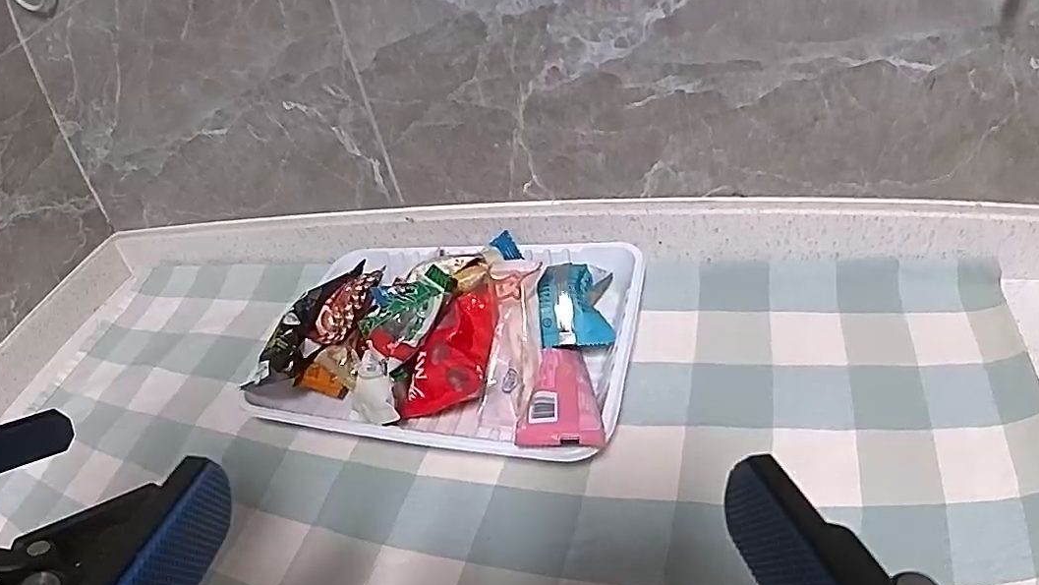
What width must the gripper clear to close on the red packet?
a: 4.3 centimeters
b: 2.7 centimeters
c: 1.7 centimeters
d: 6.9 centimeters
a: 4.3 centimeters
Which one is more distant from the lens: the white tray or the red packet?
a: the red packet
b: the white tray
b: the white tray
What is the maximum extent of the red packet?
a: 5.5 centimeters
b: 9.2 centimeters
b: 9.2 centimeters
